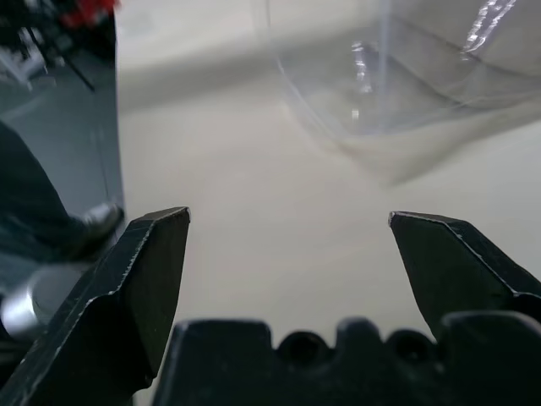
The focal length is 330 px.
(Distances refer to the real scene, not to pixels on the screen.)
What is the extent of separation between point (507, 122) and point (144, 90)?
0.301 m

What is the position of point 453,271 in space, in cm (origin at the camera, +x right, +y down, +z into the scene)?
(4.1, 1.5, 7.2)

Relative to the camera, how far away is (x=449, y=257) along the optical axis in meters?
0.073

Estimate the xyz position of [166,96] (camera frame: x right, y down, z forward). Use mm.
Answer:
(-93, -99, 310)

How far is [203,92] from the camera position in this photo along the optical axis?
29.9 cm

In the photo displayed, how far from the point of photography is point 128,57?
14.75 inches

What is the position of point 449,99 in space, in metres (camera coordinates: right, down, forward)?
(0.129, -0.073, 0.234)

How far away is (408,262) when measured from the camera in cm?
9.3

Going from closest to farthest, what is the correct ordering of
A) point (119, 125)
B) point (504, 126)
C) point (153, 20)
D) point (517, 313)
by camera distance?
point (517, 313) < point (504, 126) < point (119, 125) < point (153, 20)

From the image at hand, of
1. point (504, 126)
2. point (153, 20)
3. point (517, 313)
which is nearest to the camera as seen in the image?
point (517, 313)

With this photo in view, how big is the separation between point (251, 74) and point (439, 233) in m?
0.261

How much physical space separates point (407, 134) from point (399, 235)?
0.488ft

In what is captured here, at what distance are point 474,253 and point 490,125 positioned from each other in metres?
0.193

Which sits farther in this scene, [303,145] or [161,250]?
[303,145]

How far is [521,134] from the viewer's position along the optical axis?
0.688ft

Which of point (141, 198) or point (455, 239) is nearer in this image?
point (455, 239)

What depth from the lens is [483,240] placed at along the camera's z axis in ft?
0.229

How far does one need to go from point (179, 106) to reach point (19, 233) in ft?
2.757

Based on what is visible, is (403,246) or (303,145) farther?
(303,145)

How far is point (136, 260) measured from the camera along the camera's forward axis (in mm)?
63

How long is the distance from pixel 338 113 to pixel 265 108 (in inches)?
2.30

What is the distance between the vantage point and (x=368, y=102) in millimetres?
247

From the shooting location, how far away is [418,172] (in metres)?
0.206
